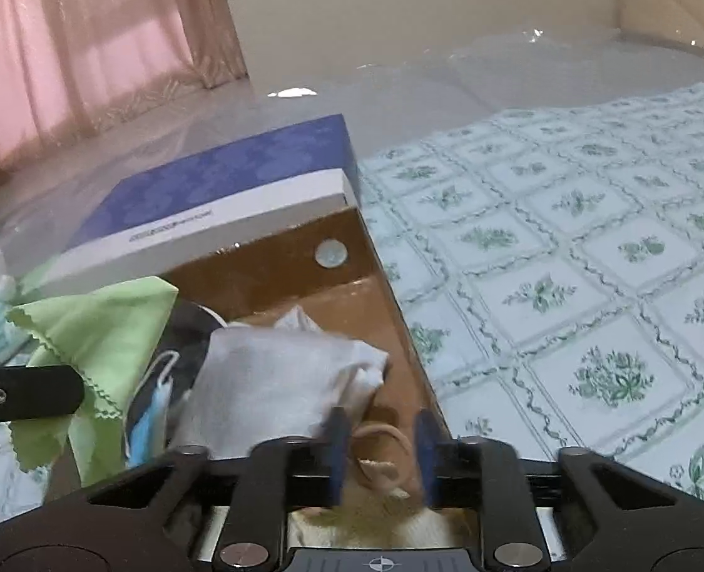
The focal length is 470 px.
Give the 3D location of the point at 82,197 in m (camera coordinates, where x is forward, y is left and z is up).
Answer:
(0.862, 0.572, 0.191)

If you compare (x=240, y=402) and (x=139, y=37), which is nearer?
(x=240, y=402)

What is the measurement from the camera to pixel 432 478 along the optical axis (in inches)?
3.76

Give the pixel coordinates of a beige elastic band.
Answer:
[382, 470]

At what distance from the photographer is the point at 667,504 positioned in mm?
64

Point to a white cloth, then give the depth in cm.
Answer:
(281,383), 20.8 cm

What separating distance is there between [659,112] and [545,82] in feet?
0.80

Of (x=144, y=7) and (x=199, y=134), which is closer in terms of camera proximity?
(x=199, y=134)

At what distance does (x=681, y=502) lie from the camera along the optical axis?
0.06 m

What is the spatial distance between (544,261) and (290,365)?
0.737 ft

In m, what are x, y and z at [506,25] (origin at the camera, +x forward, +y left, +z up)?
(1.182, -0.444, 0.781)

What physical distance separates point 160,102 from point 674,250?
6.417 ft

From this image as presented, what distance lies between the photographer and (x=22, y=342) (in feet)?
1.45

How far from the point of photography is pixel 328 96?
0.95 meters

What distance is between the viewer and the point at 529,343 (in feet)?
0.92

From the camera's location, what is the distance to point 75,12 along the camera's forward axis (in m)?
1.45

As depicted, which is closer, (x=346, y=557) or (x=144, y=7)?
(x=346, y=557)

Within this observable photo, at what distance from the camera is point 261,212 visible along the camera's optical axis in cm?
40.1

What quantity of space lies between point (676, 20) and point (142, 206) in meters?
1.46
